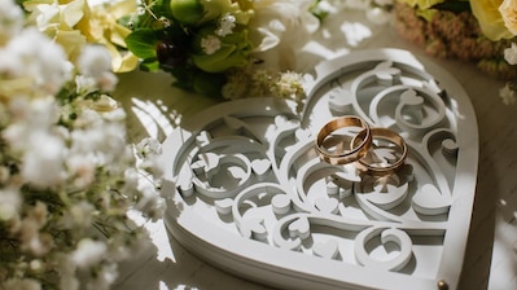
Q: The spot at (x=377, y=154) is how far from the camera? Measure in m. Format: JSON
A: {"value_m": 0.470}
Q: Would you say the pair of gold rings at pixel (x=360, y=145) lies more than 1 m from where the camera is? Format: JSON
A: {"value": false}
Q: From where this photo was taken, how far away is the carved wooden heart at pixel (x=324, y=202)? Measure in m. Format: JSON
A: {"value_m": 0.453}
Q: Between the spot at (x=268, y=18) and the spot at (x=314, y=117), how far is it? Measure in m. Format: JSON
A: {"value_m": 0.051}
